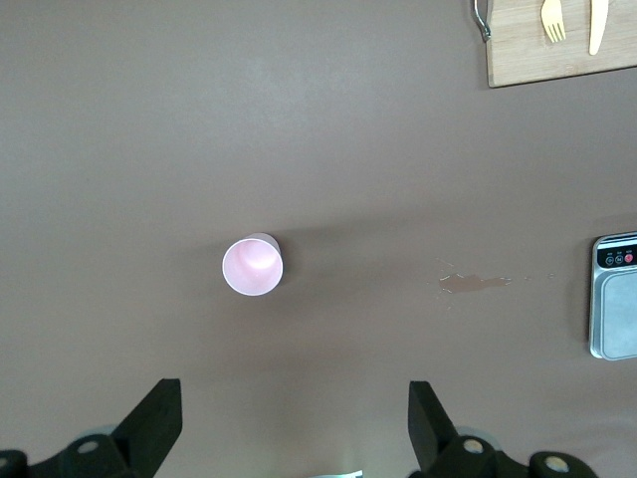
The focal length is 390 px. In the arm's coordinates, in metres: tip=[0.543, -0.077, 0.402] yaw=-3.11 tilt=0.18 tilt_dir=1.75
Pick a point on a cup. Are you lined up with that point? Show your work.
Cup: at (253, 268)
Spot straight below the gripper: (305, 211)
Offset right in the picture ≈ -0.078 m
Offset up in the picture ≈ -0.078 m
Picture right, in the arm's axes = (cos(yaw), sin(yaw)) = (cos(-3.11), sin(-3.11)) = (-1.000, -0.032)
Picture up, in the arm's axes = (-sin(yaw), cos(yaw)) = (0.032, -1.000)
Move = offset right × picture right + offset up × picture up = -0.078 × (-1.000, -0.032) + (-0.078) × (0.032, -1.000) = (0.076, 0.080) m
New position = tip + move = (0.543, -0.077) + (0.076, 0.080) = (0.619, 0.003) m
Length of the move = √(0.076² + 0.080²) = 0.110 m
Lined up (within 0.02 m)? 0.110 ≥ 0.02, so no
